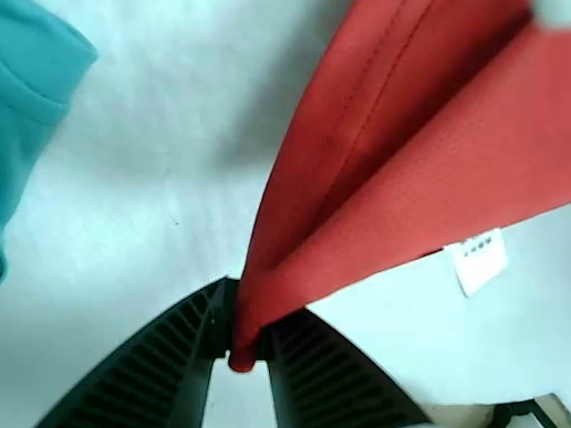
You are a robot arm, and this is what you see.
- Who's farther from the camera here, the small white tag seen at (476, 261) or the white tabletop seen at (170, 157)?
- the small white tag
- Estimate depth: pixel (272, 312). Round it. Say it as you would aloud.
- twelve centimetres
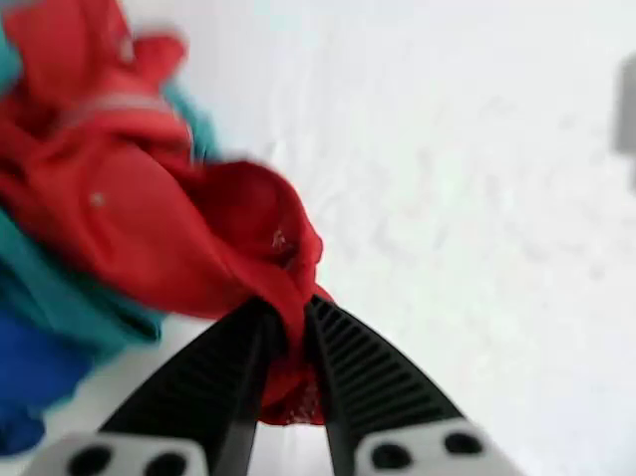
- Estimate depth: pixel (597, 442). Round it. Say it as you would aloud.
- twenty-six centimetres
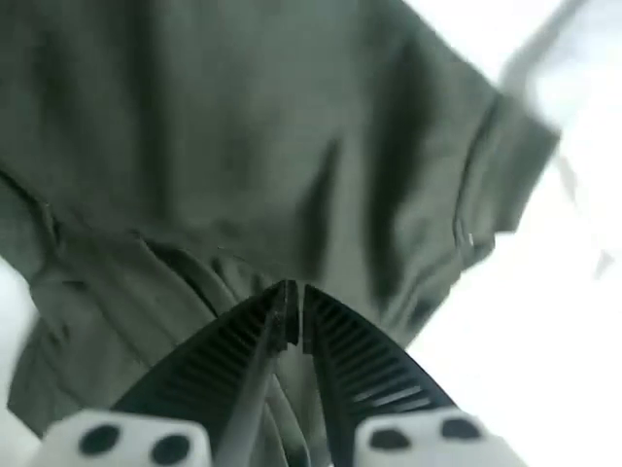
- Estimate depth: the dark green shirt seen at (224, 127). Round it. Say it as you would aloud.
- seventeen centimetres
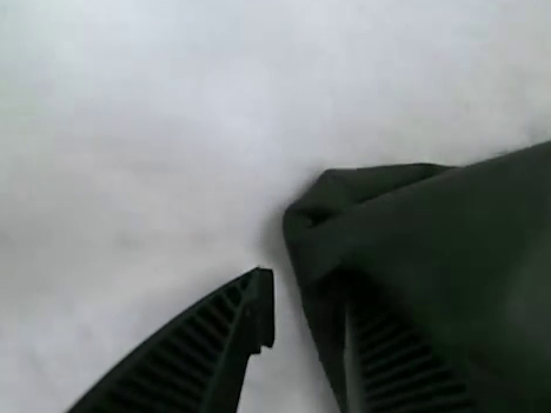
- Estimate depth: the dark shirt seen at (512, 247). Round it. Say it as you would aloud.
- twelve centimetres
